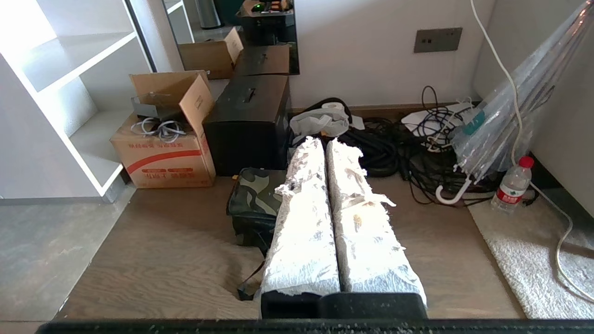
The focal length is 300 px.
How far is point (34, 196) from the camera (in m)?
1.010
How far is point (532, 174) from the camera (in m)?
1.056
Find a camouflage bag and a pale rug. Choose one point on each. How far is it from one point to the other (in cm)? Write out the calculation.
Camouflage bag: at (254, 202), depth ≈ 83.5 cm
Pale rug: at (520, 234), depth ≈ 88.9 cm
Offset in the image plane ≈ 80.0 cm
Depth offset = 88.9 - 83.5 = 5.4 cm
Straight-line distance = √(offset in the image plane² + depth offset²) = √(80.0² + 5.4²) = 80.2 cm
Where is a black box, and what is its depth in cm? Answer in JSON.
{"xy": [246, 122], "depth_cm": 100.8}
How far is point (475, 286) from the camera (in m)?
0.784
